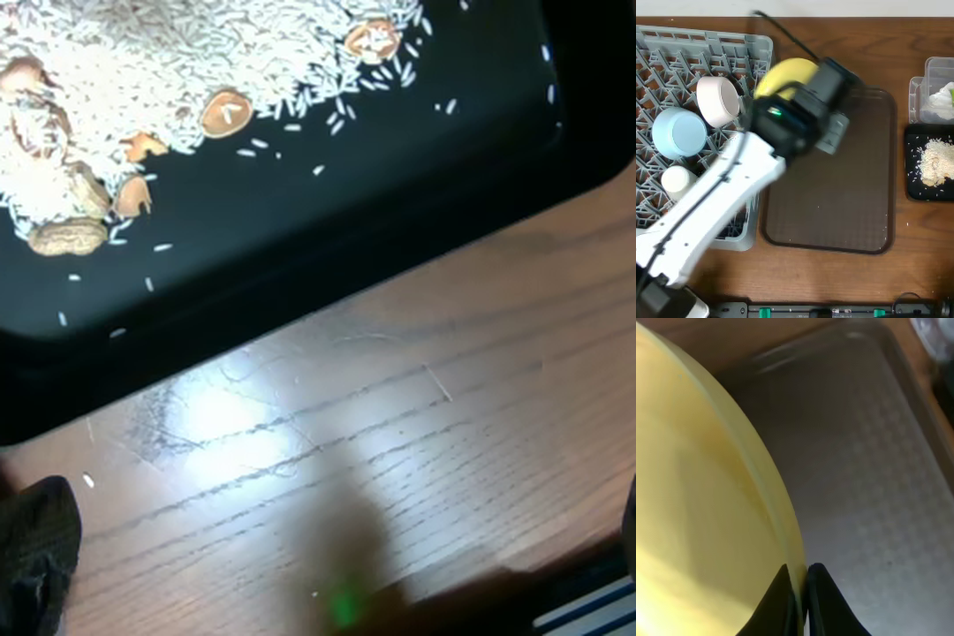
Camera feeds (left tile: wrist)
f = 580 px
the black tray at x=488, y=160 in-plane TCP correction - Right: 5.9 centimetres, up: 3.3 centimetres
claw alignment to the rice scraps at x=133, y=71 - Left: 7.2 centimetres, up: 6.6 centimetres
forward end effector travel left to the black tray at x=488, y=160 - 16.3 centimetres
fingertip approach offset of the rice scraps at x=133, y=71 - 14.3 centimetres
